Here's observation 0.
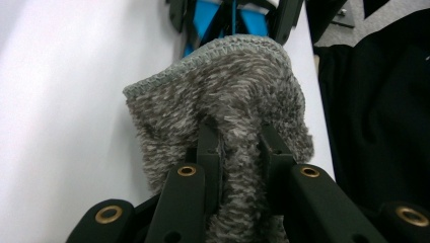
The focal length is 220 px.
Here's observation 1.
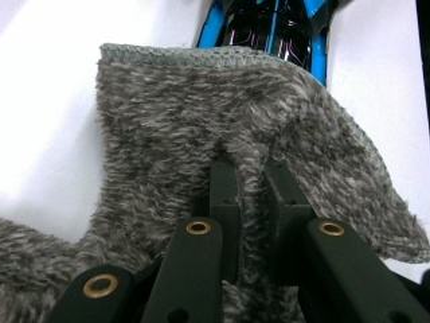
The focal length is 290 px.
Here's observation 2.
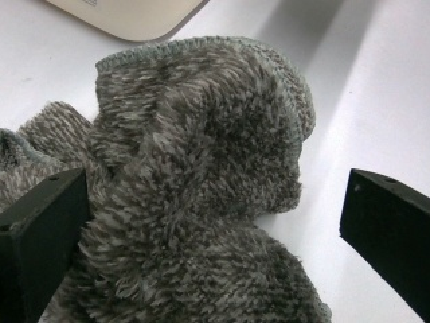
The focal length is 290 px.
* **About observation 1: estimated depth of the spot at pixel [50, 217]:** 0.122m
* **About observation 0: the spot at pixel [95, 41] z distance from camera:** 0.159m
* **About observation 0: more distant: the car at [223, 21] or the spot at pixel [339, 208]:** The car at [223, 21]
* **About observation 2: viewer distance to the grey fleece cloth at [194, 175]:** 0.082m
